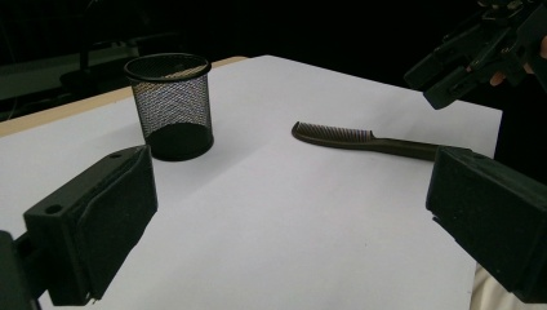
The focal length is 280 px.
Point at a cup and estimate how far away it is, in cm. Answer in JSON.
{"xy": [170, 102], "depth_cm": 28.2}
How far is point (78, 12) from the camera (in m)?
1.538
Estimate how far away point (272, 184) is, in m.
0.297
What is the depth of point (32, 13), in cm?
140.9
